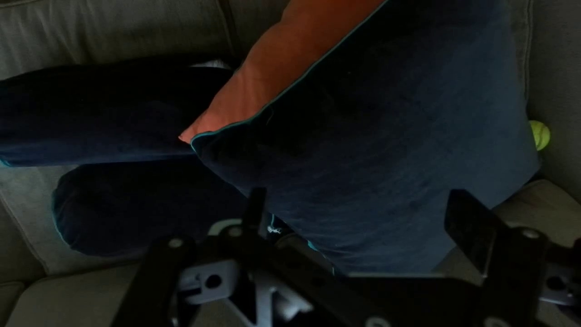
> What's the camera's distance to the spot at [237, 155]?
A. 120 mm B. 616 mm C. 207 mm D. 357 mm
D.
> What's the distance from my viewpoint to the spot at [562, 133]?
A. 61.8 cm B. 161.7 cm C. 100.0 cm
A.
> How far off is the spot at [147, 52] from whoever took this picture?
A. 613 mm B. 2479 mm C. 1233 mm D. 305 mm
A.
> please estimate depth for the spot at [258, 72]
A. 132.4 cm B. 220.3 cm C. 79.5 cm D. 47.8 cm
D.
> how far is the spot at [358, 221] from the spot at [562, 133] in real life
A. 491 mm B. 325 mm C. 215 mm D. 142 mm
A.
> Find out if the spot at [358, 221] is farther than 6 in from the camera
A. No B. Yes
B.
